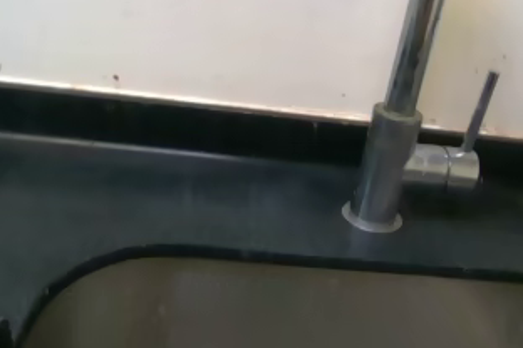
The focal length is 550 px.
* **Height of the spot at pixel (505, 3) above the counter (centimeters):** 16.3
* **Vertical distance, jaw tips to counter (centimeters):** 16.3
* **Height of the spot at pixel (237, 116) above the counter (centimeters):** 4.1
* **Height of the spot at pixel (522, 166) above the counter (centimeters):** 1.5
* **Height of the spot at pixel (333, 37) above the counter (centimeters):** 11.8
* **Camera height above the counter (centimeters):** 23.6
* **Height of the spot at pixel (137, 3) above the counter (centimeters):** 12.7
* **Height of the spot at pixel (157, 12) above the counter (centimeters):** 12.2
